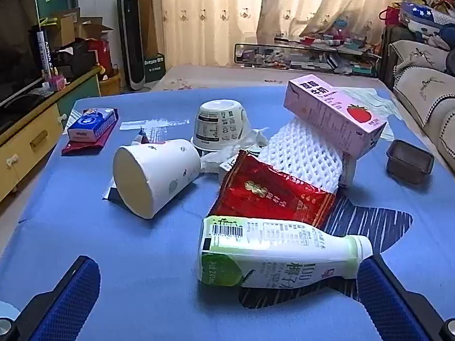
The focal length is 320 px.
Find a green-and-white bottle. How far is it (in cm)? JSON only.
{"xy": [278, 255], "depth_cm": 24.2}
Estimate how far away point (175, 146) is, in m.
0.359
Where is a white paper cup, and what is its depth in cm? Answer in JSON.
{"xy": [155, 175], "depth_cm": 32.2}
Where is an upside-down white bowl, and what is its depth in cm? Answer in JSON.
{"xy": [222, 124], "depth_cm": 42.7}
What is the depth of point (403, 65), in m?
1.878
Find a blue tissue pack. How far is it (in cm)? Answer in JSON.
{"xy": [94, 124], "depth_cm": 47.6}
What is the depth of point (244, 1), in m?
2.606
